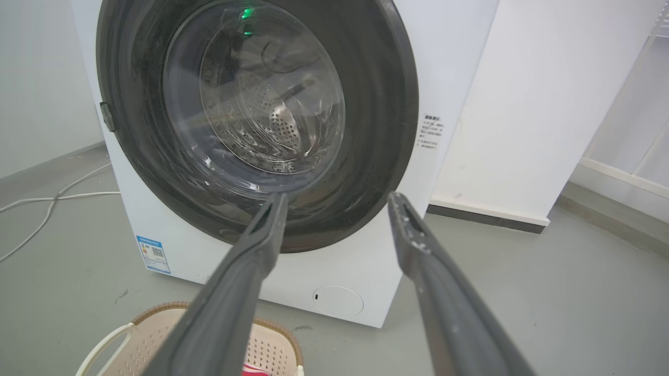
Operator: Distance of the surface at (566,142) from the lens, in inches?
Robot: ~32 in
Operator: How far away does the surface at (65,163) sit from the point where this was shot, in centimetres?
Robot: ~110 cm
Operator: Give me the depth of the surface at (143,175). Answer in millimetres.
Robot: ~454 mm
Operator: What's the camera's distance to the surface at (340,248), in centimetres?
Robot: ~50 cm
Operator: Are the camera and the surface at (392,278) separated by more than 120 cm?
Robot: no
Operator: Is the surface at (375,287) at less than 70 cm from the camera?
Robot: yes
